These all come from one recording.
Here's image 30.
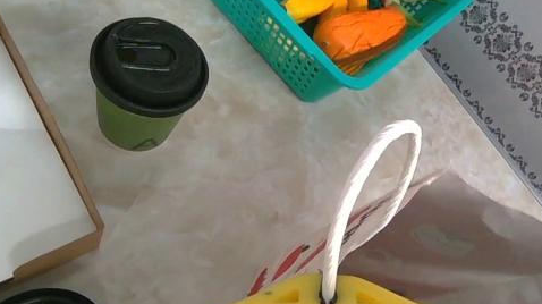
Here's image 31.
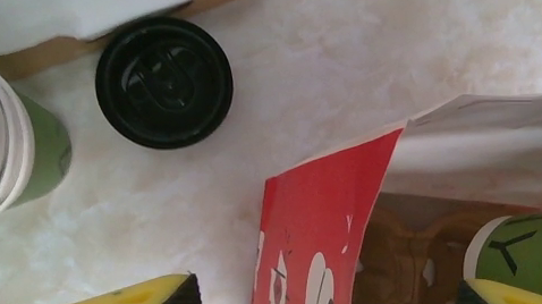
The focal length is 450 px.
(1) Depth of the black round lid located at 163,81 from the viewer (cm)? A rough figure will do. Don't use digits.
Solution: thirty-two centimetres
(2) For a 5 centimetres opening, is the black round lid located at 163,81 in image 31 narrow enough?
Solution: no
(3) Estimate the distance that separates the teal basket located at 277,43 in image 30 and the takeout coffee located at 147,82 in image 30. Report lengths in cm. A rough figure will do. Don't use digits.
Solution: twenty centimetres
